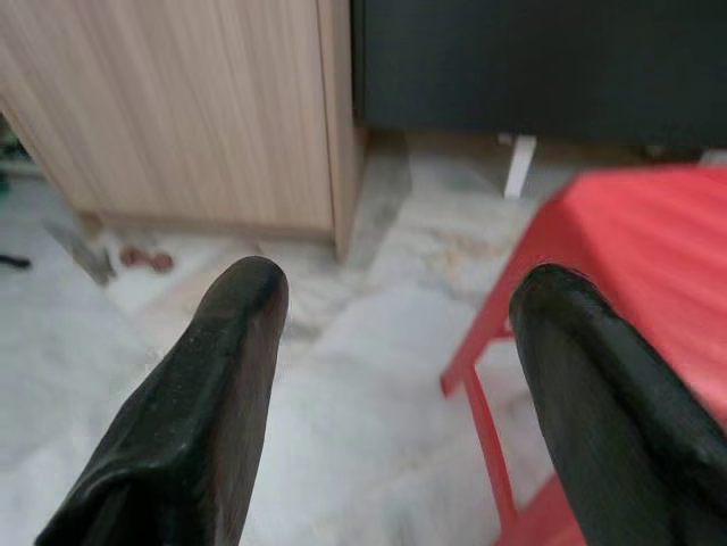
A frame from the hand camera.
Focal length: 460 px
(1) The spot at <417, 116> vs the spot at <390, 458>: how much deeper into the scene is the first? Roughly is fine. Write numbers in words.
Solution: one hundred seventy-eight millimetres
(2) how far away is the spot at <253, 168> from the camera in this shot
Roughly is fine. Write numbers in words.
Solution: eight hundred five millimetres
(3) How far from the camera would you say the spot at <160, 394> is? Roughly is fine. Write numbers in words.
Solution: sixty-one millimetres
